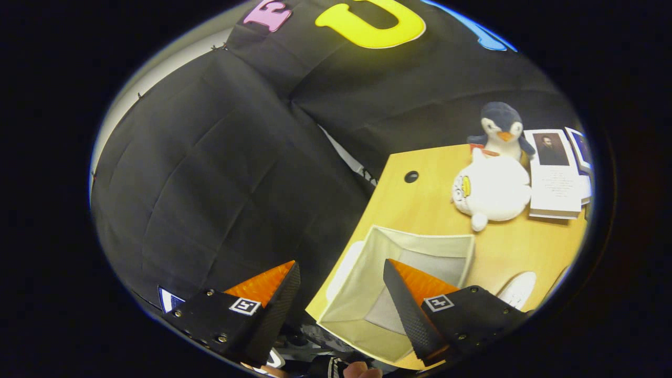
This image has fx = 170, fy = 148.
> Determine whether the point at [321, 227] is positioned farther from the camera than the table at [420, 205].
Yes.
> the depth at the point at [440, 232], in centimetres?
Approx. 38.0 centimetres.
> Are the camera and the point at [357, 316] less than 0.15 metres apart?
No.
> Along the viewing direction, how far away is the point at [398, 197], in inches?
Approx. 22.5 inches.
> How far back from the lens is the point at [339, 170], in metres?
Approx. 0.986 metres.
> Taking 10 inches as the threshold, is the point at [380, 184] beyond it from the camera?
Yes.
